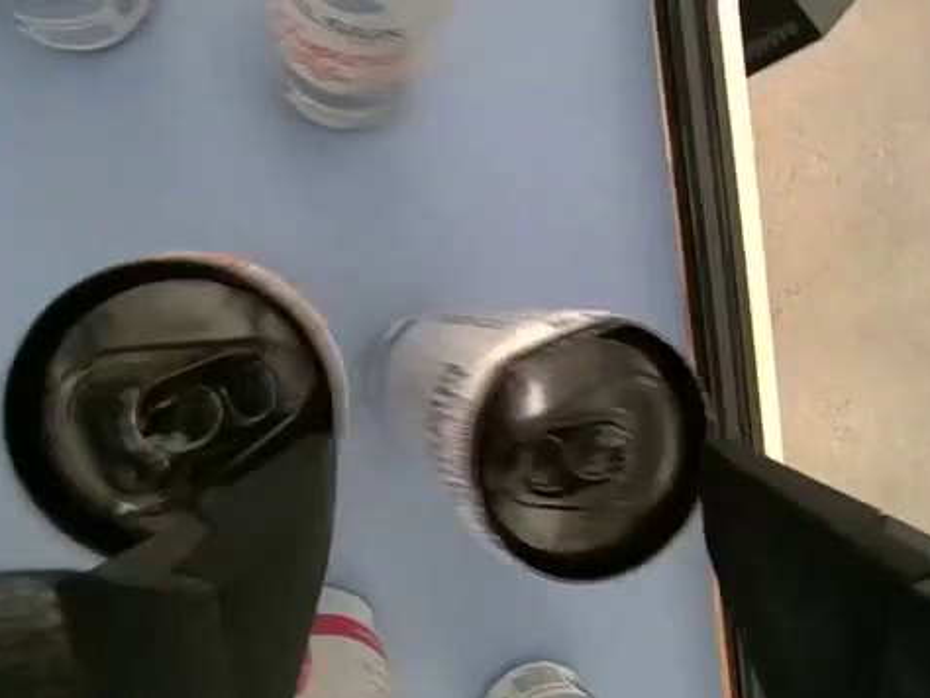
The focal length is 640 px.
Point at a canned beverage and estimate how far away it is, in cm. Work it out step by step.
Pixel: (175, 371)
Opposite edges: (13, 462), (310, 305)
Span in the image = sqrt((310 - 13)^2 + (462 - 305)^2) = 336 px
Physical span: about 5.4 cm
Depth = focal length * physical span / span in the image = 640 * 5.4 / 336 = 10.3 cm
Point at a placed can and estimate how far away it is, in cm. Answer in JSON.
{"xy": [534, 679], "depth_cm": 28.9}
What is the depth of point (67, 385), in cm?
10.4
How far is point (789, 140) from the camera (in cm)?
121.3
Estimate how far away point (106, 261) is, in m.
0.24
